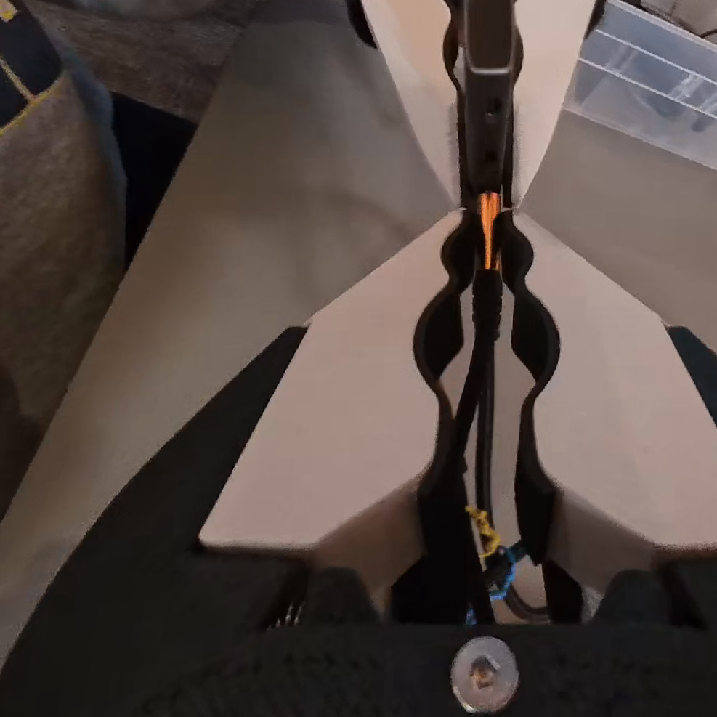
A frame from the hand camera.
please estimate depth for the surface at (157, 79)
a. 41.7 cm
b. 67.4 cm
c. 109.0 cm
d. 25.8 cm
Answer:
c.
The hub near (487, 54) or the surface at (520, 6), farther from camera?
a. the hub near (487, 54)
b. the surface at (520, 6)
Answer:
b.
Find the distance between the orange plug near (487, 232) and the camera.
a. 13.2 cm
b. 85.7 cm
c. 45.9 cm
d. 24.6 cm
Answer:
a.
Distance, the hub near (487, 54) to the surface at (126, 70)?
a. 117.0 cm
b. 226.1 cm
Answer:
a.
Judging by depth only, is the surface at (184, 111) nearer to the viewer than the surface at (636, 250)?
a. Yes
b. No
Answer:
b.
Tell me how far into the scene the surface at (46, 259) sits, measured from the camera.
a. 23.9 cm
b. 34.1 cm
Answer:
b.
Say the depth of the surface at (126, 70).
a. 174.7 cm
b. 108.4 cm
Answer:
b.
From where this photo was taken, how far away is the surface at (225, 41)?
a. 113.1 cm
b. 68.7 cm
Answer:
a.
